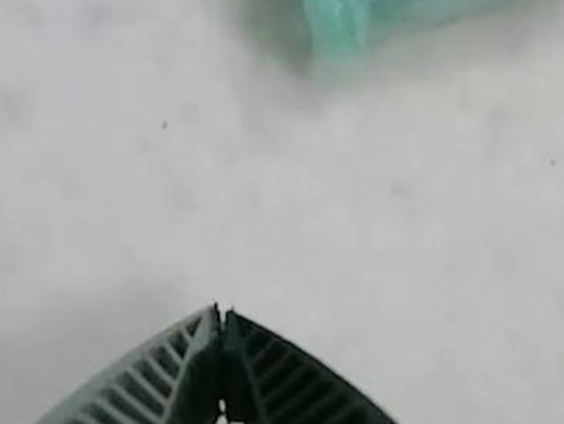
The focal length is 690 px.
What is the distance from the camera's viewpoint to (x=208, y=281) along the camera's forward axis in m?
0.143

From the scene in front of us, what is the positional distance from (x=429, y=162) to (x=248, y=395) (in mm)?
65

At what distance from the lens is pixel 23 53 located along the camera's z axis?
151 mm

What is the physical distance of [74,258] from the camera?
0.473 feet

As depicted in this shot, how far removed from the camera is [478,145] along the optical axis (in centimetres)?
14.5

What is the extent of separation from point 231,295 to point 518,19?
0.083 metres

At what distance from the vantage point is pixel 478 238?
144 millimetres

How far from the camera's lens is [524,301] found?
0.141 meters

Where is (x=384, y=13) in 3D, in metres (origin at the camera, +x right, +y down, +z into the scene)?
(0.021, -0.041, 0.142)

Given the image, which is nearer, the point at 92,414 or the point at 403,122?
the point at 92,414

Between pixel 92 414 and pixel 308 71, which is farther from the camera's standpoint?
pixel 308 71

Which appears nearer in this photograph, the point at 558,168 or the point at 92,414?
the point at 92,414

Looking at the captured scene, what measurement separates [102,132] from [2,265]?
0.114ft

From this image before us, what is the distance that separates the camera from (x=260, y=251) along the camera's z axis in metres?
0.143

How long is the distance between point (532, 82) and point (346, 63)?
39mm

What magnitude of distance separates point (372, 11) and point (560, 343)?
0.075 meters

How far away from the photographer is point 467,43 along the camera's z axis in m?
0.148

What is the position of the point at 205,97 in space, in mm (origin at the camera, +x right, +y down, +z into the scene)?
(-17, -25, 149)

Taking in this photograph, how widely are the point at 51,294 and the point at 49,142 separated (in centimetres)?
3.3

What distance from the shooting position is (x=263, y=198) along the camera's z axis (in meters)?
0.146

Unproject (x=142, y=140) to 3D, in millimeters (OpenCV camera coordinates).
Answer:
(-30, -15, 147)
